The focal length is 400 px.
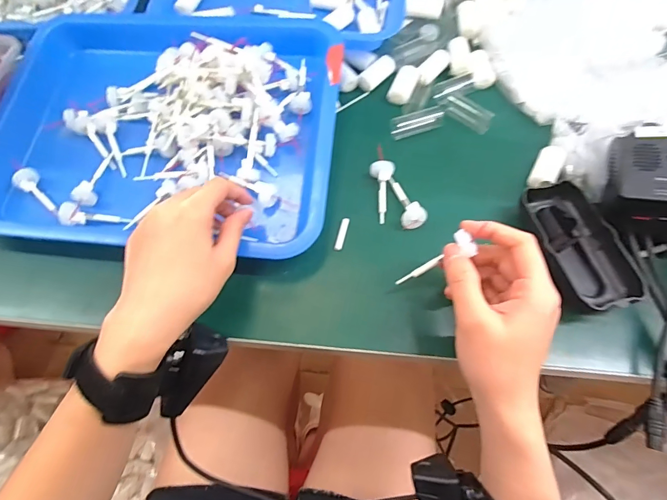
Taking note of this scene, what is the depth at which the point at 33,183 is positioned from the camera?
1.189 ft

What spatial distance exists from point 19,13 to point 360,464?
63.8 cm

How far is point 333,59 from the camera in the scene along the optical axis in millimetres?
384

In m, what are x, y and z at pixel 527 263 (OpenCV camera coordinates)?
(0.126, 0.009, 0.263)

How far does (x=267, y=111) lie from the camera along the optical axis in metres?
0.366

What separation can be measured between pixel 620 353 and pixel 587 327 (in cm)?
2.7

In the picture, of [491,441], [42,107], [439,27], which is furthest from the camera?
[439,27]

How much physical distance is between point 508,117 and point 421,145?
9.6 cm

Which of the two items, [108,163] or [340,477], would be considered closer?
[108,163]

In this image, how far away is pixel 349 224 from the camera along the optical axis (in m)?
0.354

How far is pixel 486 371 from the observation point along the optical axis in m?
0.255

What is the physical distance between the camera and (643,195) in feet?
1.002

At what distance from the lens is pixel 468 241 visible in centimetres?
28.4

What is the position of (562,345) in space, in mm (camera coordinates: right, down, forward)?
(174, 73, 309)

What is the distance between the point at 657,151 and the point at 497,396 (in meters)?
0.232

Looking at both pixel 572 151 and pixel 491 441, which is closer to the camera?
pixel 491 441

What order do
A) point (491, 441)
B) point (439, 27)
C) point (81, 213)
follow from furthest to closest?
point (439, 27), point (81, 213), point (491, 441)

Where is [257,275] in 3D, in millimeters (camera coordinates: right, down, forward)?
(-64, 22, 327)

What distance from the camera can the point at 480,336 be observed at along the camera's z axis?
0.254 meters

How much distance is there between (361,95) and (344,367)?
33.0 cm

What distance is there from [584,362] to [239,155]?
0.338 metres

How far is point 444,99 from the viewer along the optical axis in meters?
0.415
